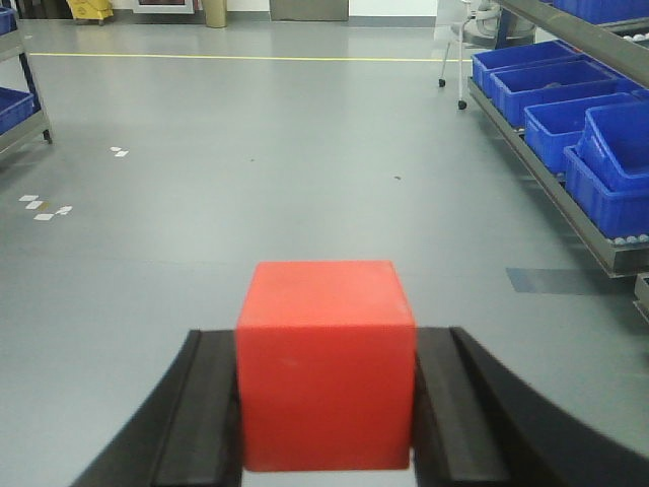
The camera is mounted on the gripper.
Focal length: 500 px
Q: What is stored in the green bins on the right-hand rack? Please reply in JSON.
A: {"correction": "The bins on the right-hand rack are blue, not green.", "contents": "can't be made out clearly"}
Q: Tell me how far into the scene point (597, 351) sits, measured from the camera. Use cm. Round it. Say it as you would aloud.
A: one hundred thirty-nine centimetres
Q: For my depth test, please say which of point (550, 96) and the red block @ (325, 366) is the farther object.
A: point (550, 96)
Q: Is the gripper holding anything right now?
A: Yes, it appears to be holding a red block between its dark fingers.
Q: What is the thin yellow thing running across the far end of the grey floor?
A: A painted or taped line
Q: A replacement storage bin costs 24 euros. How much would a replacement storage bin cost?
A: 24 euros
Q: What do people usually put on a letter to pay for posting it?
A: A postage stamp
